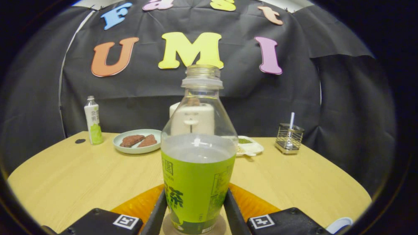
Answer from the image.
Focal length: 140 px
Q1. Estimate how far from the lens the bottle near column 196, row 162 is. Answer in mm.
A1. 87 millimetres

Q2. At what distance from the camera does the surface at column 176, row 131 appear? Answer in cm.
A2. 9.8 centimetres

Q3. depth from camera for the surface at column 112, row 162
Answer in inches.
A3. 11.4 inches

